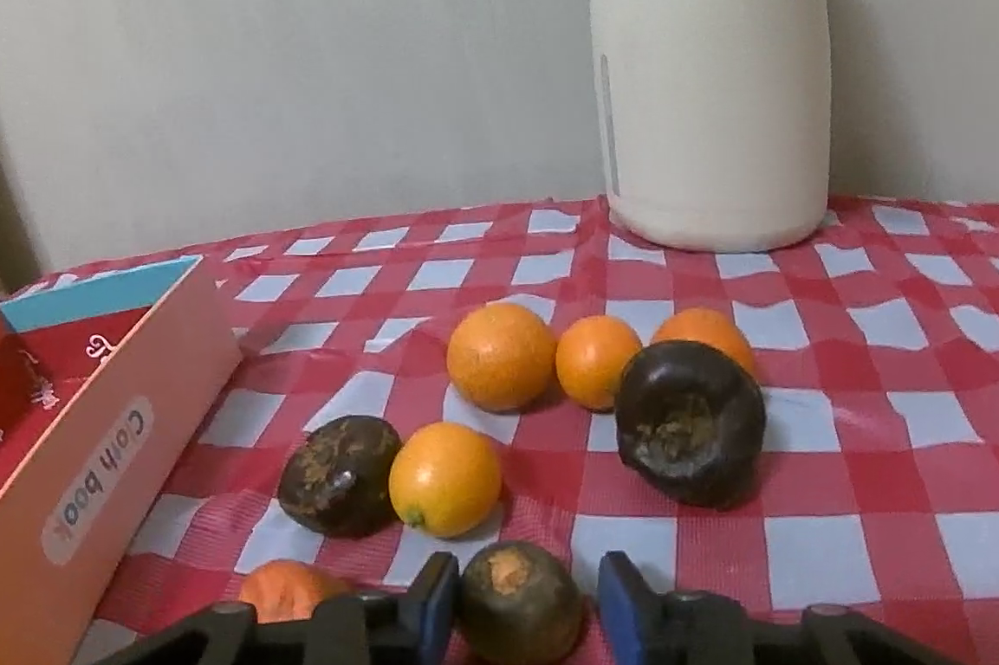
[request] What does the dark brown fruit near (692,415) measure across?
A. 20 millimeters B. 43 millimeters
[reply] B
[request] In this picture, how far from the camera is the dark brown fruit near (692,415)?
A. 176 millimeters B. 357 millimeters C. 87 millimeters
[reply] A
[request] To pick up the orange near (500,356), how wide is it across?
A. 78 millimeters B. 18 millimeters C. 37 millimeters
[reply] C
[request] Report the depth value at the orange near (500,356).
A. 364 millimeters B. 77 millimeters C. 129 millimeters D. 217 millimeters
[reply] D
